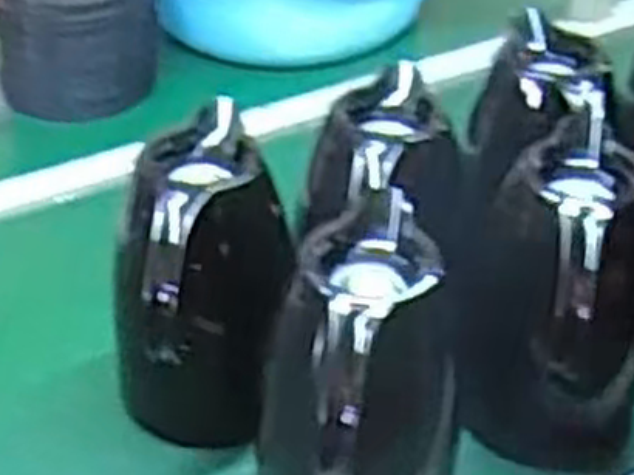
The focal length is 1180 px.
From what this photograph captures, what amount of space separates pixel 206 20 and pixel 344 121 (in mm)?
477

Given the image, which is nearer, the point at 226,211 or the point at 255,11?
the point at 226,211

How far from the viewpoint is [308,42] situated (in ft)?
4.180

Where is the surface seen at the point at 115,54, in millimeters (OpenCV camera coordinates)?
(-203, -183, 1191)

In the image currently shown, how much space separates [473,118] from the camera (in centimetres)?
91.4

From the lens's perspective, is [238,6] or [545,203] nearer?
[545,203]

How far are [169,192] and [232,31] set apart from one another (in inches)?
22.66

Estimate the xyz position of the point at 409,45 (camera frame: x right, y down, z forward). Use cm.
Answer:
(10.2, -21.4, 134.0)

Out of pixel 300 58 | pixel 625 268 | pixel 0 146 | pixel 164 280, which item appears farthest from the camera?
pixel 300 58

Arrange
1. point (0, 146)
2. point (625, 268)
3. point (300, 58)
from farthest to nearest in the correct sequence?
1. point (300, 58)
2. point (0, 146)
3. point (625, 268)

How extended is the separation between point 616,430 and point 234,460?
263 millimetres

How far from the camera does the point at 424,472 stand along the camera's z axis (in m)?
0.729

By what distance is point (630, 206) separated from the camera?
73.6cm

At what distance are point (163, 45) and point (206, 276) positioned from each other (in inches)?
20.36

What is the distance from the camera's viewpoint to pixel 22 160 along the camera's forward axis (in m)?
1.166

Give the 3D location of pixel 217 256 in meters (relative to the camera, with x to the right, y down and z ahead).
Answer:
(-0.064, 0.012, 0.751)

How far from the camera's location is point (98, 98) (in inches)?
47.04

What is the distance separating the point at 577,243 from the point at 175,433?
295mm

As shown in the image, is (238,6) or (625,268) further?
(238,6)

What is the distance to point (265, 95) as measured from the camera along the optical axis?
1271 mm

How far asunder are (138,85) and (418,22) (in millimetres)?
329

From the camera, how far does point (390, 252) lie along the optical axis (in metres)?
0.698

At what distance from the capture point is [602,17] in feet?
4.468
